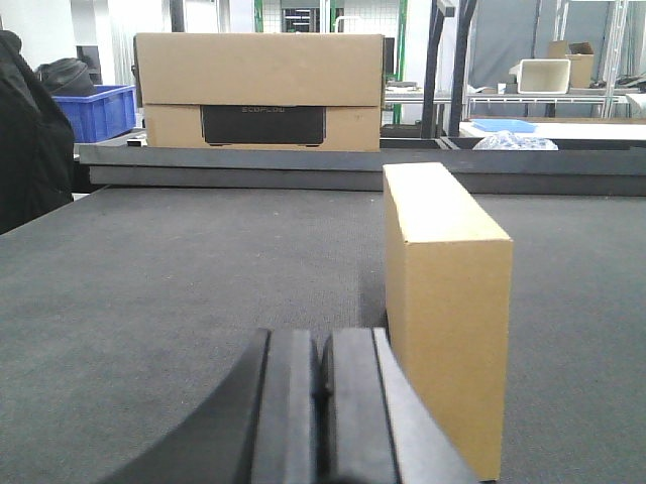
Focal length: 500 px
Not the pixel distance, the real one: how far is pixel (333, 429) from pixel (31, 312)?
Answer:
511 mm.
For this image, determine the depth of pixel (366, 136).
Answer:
986 mm.
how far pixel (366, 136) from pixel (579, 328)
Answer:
599 mm.
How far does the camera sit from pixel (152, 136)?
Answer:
999 mm.
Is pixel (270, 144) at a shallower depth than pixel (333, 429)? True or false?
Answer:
False.
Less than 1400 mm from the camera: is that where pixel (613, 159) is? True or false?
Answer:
True.
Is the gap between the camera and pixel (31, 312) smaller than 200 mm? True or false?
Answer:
False.
